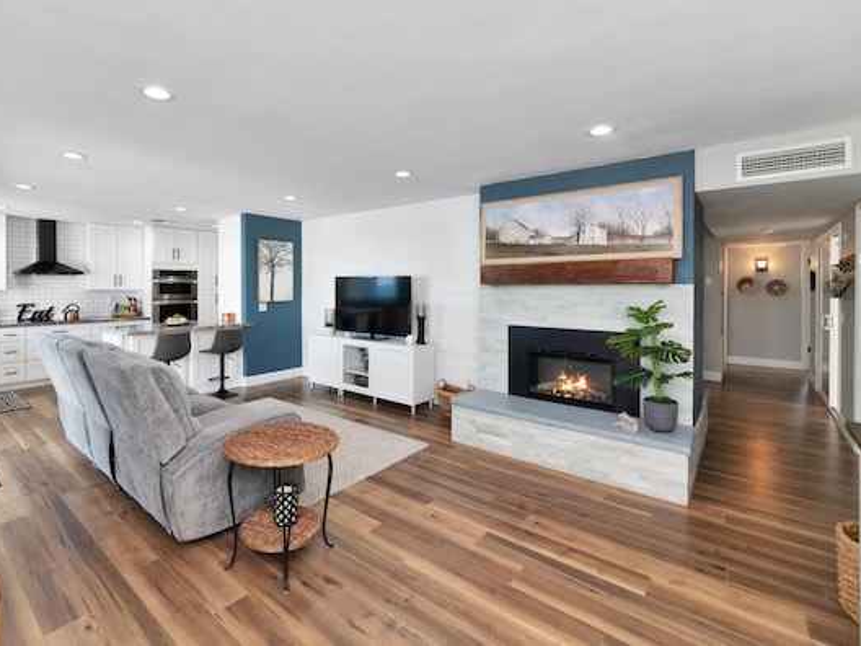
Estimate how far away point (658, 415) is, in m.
3.176
